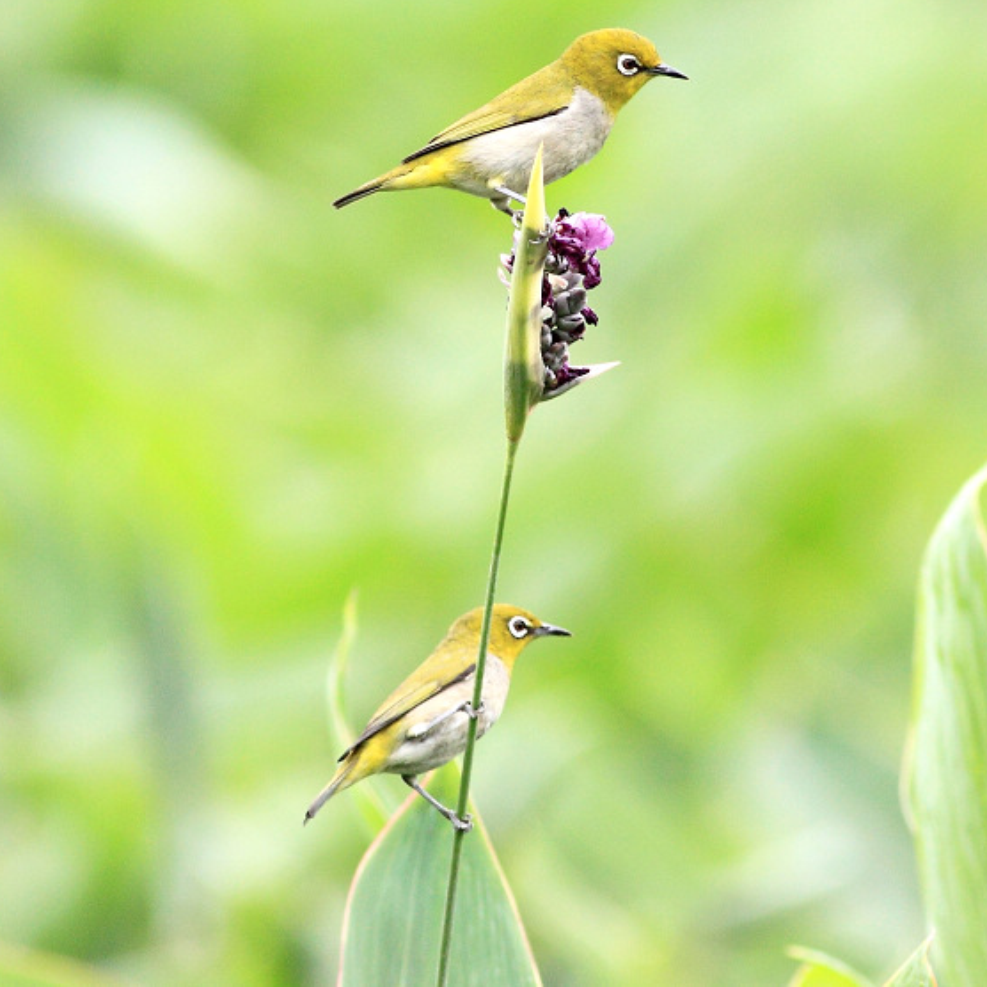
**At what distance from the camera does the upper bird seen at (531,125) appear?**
73.4 centimeters

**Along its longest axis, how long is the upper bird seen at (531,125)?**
9.6 centimeters

